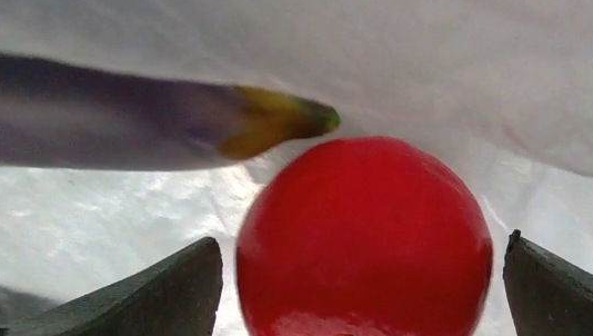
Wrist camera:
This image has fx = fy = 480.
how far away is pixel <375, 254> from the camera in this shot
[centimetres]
11.9 centimetres
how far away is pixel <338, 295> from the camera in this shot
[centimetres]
12.0 centimetres
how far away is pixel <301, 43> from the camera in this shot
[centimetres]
16.9 centimetres
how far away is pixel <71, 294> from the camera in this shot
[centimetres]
19.9 centimetres
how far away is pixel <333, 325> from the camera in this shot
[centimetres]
12.1 centimetres
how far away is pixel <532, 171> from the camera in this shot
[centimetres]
16.6 centimetres
